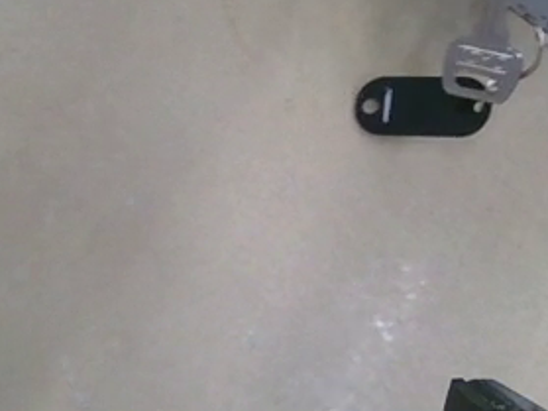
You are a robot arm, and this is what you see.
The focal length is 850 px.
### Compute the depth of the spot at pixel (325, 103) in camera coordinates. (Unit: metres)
Roughly 0.312 m.

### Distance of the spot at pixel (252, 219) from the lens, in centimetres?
Roughly 29.0 cm.

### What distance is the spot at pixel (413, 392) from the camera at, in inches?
Roughly 11.6 in.

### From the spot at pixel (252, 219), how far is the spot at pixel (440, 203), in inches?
Roughly 3.0 in.

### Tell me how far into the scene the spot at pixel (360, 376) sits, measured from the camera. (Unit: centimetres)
Roughly 29.0 cm.

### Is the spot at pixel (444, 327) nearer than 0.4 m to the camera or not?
Yes.

